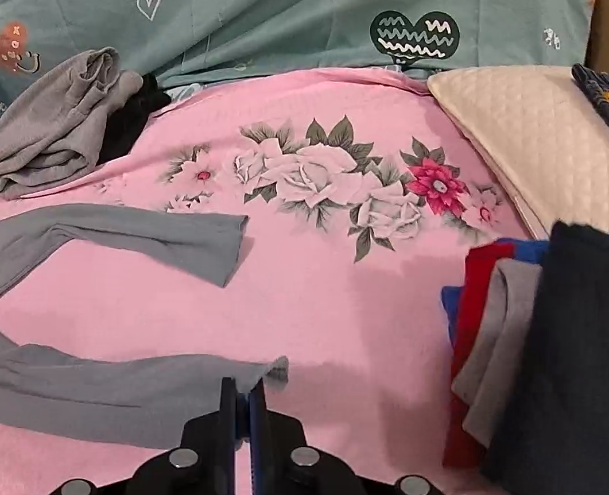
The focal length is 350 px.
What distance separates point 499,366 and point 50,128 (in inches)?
21.09

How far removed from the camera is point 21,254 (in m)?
0.314

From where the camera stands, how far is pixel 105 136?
391 millimetres

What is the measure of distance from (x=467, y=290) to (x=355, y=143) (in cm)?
22.8

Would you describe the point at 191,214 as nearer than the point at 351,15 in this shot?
Yes

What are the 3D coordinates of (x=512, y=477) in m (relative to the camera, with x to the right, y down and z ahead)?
(0.117, 0.111, 0.132)

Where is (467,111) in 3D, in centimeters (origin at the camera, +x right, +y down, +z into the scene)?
(20.1, -16.8, 37.4)

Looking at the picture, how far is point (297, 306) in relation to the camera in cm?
26.6

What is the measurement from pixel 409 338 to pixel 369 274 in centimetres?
6.3

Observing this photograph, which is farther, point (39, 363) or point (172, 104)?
point (172, 104)

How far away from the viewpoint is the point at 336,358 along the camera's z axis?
0.237 metres

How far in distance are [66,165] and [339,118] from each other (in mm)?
353

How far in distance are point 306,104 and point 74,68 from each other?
12.41 inches

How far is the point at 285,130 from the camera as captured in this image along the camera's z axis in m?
0.400

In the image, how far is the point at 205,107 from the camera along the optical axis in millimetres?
444

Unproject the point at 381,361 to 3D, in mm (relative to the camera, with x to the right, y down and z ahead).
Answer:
(56, 77, 235)

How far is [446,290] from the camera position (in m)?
0.265

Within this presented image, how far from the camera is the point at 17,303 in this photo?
0.277 m

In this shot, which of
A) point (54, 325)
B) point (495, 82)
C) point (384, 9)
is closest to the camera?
point (54, 325)

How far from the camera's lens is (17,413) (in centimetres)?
19.1

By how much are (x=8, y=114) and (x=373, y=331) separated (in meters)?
0.580

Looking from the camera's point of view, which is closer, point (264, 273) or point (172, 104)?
point (264, 273)

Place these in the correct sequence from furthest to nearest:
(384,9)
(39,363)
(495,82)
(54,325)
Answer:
(384,9)
(495,82)
(54,325)
(39,363)
